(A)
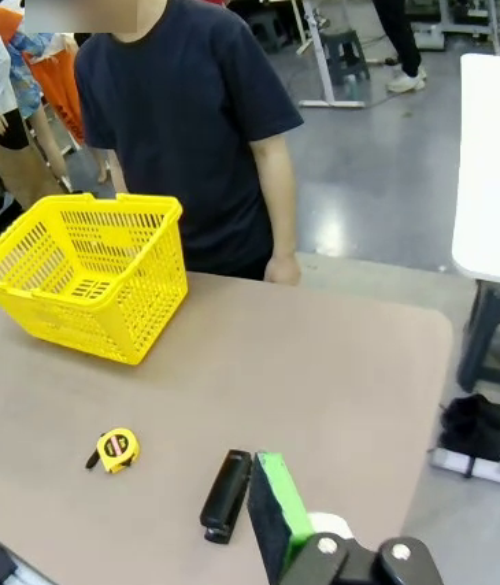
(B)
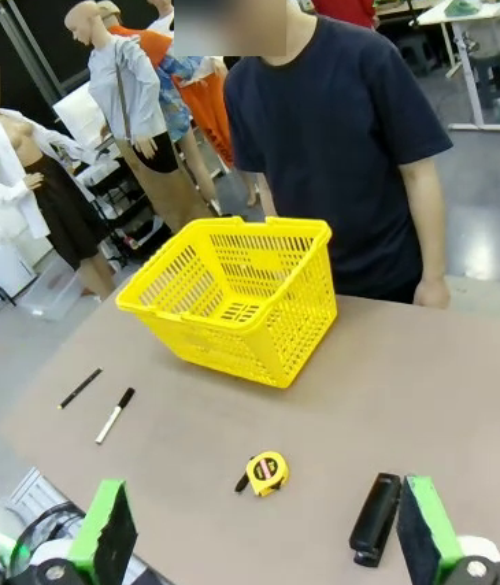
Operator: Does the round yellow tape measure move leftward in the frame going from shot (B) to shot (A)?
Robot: yes
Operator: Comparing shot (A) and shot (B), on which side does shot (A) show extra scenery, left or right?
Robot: right
